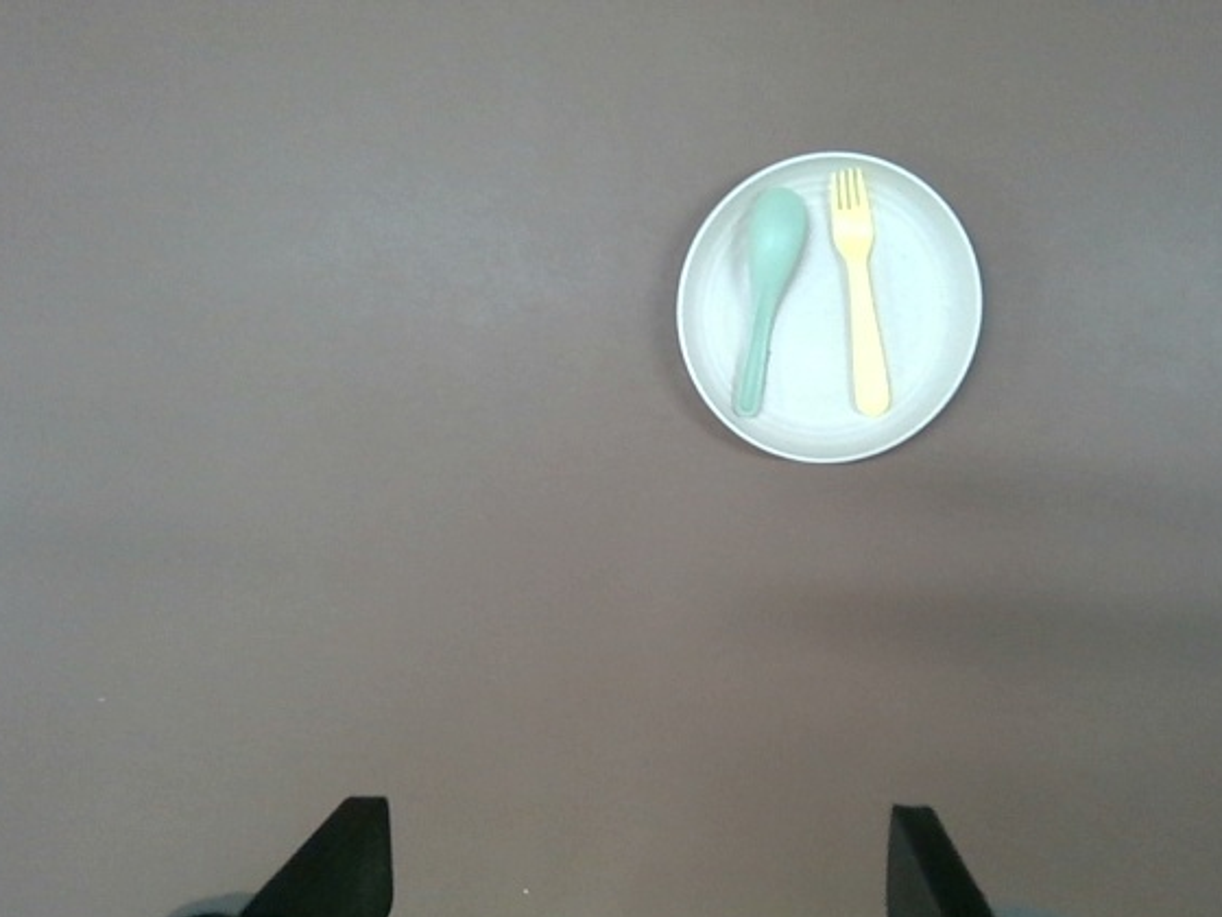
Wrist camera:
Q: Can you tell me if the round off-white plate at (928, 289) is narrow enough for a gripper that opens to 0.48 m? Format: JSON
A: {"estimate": true}
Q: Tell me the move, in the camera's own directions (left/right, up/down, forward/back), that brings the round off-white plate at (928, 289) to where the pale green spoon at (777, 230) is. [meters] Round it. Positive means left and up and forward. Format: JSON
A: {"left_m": 0.10, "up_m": 0.03, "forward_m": -0.02}
